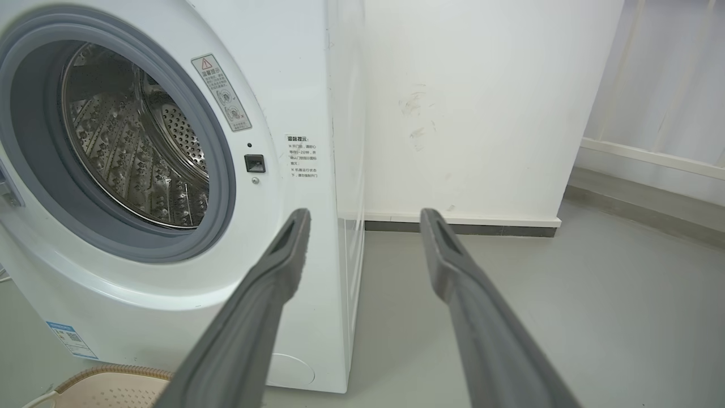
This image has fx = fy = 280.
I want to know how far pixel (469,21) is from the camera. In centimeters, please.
73.5
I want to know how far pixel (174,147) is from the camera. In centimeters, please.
71.7
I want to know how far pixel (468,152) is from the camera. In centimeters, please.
89.8
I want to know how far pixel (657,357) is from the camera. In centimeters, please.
57.9
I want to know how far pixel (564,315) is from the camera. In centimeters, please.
69.7
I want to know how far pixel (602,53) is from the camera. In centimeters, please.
72.5
